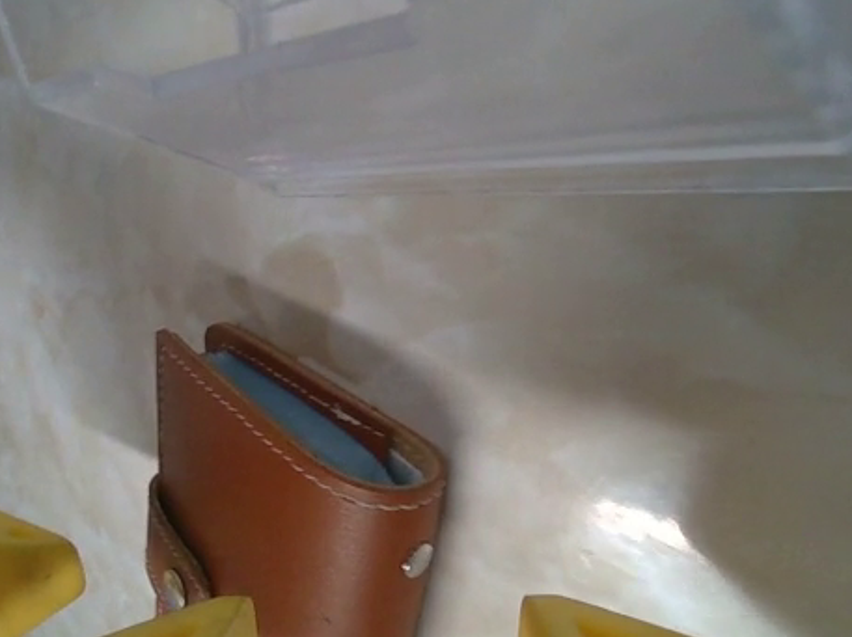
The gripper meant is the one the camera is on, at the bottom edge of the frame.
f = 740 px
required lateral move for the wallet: left
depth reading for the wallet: 12.7 centimeters
